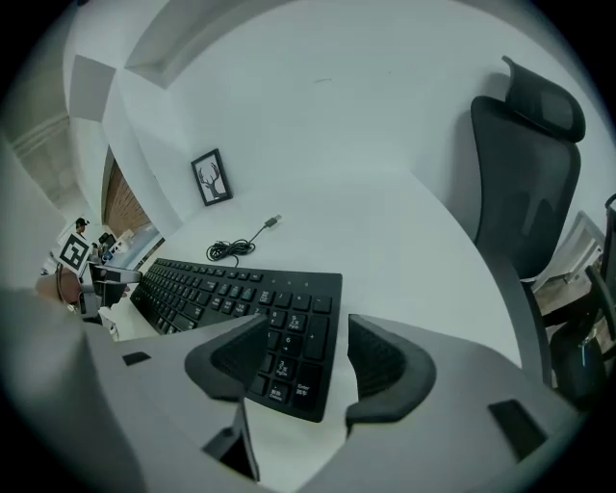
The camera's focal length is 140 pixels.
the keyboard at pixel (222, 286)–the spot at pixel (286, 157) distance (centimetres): 41.7
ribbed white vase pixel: not visible
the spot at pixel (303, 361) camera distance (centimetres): 9.0
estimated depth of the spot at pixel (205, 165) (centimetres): 46.2
